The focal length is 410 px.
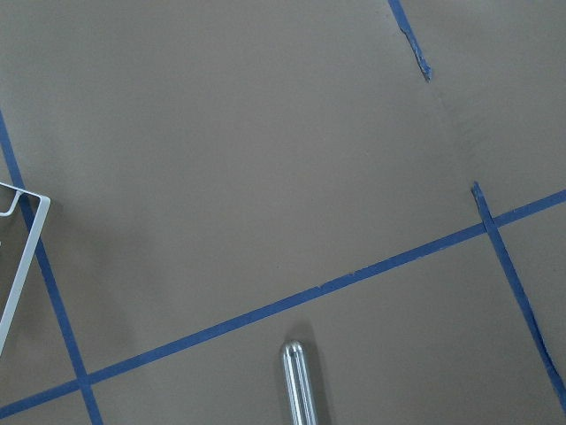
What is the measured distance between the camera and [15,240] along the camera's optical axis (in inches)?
15.36

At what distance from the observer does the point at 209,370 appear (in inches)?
14.77

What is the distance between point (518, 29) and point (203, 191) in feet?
1.107

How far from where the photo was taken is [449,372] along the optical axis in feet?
1.206

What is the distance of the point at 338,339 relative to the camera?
1.225 feet

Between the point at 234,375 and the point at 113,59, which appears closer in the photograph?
the point at 234,375

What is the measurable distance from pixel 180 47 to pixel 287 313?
0.275 metres

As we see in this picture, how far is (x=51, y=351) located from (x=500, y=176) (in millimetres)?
448

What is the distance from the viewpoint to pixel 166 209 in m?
0.389

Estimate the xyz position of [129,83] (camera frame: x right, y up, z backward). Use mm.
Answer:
(-150, 128, -400)

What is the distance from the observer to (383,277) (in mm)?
376

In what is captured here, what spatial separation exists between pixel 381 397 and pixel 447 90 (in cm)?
28.9

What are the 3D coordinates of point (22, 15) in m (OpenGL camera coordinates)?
(-0.262, 0.200, -0.410)

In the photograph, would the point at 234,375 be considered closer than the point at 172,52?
Yes

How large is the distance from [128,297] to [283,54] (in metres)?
0.273

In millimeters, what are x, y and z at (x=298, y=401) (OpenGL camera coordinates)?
(13, -161, -354)

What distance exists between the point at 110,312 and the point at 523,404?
0.382 meters

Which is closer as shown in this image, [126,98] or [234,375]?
[234,375]

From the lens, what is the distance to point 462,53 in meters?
0.391

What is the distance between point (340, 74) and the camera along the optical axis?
0.393m

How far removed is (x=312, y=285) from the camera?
37.8cm
